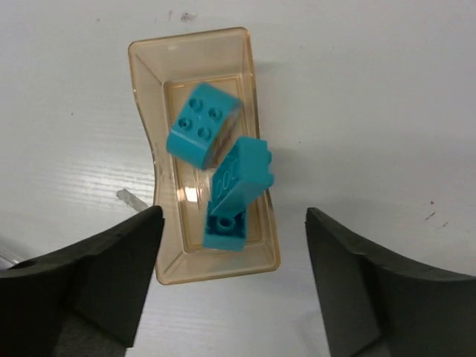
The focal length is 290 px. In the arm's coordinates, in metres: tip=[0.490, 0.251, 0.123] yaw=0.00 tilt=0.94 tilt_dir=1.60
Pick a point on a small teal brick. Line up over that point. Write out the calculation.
Small teal brick: pixel (192, 137)
Spot straight below the gripper: (242, 206)
Error right in the picture ≈ -0.032 m
Error up in the picture ≈ 0.048 m
Picture right, in the arm's axes = (cos(yaw), sin(yaw)) = (cos(0.00), sin(0.00)) = (1.000, 0.000)
Picture up, in the arm's axes = (-sin(yaw), cos(yaw)) = (0.000, 1.000)
Move = error right × picture right + error up × picture up = -0.032 × (1.000, 0.000) + 0.048 × (0.000, 1.000) = (-0.032, 0.048) m
New position = tip + move = (0.490, 0.251) + (-0.032, 0.048) = (0.458, 0.299) m
Length of the move = √((-0.032)² + 0.048²) = 0.058 m
Lined up to begin with (within 0.02 m)? 0.058 ≥ 0.02, so no
